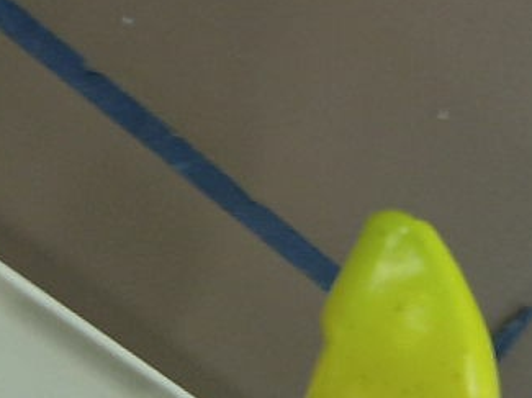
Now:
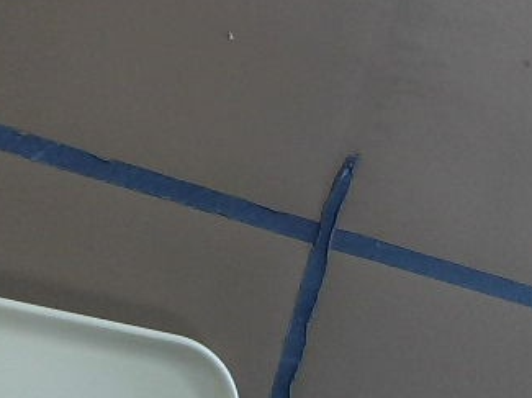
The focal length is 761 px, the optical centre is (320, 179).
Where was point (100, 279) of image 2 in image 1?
[189, 339]
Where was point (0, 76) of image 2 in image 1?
[175, 59]
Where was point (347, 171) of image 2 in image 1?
[519, 322]
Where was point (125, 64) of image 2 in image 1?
[316, 100]
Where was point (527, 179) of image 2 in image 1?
out of view
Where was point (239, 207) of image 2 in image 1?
hidden
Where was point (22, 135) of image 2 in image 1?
[171, 135]
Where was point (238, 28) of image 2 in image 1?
[456, 107]
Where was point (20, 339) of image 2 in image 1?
[69, 376]
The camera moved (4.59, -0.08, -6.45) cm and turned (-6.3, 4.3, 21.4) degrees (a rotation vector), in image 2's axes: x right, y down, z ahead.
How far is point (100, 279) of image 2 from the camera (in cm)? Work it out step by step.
In image 1: (189, 339)
Lens distortion: small
With the camera's turn undone = (189, 339) rotated by (6.3, -4.3, -21.4) degrees = (186, 303)
Disparity in x = 186 - 100 = 86 px
Pixels from centre = 186 - 320 = -134 px
Depth = (focal length × move right - pixels from centre × move ahead) / disparity = (761 × 4.59 - (-134) × (-6.45)) / 86 = (3492.99 - 864.3) / 86 = 2628.69 / 86 = 30.6 cm
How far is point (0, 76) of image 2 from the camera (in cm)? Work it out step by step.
In image 1: (175, 59)
Lens distortion: small
With the camera's turn undone = (175, 59) rotated by (6.3, -4.3, -21.4) degrees = (61, 45)
Disparity in x = 61 - 0 = 61 px
Pixels from centre = 61 - 320 = -259 px
Depth = (focal length × move right - pixels from centre × move ahead) / disparity = (761 × 4.59 - (-259) × (-6.45)) / 61 = (3492.99 - 1670.55) / 61 = 1822.44 / 61 = 29.9 cm
